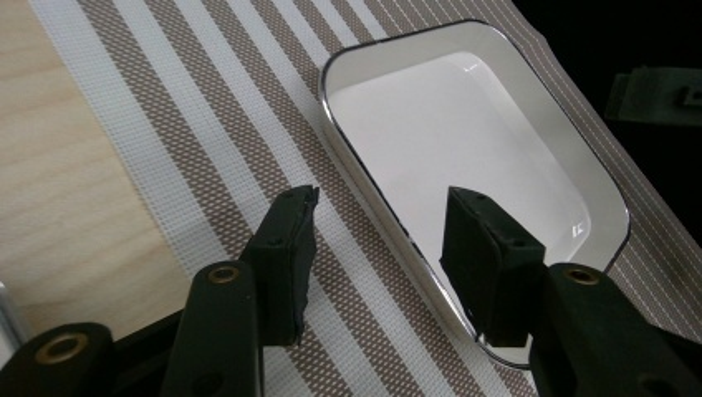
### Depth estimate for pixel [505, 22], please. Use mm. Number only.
270

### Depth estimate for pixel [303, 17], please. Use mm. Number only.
181

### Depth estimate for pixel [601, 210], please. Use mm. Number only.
209

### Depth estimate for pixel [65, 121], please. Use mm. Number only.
118

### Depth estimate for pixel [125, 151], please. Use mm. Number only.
121

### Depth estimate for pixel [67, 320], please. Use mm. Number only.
99

